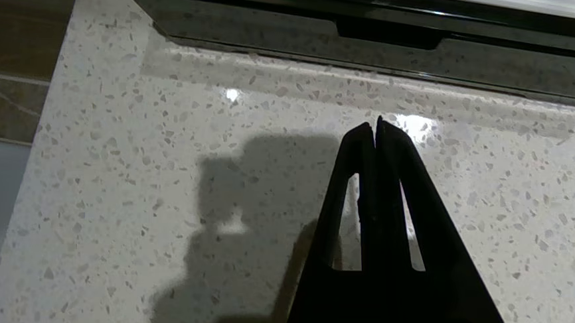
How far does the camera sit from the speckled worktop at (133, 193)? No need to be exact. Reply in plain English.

Estimated at 23 centimeters.

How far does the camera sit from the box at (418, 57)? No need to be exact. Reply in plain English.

Estimated at 19 centimeters.

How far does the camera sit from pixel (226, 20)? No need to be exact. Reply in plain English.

Estimated at 20 centimeters.

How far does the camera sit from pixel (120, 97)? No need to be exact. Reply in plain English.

Estimated at 24 centimeters.

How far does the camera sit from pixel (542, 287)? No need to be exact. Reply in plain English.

Estimated at 20 centimeters.

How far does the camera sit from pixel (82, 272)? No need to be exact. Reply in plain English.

Estimated at 22 centimeters.

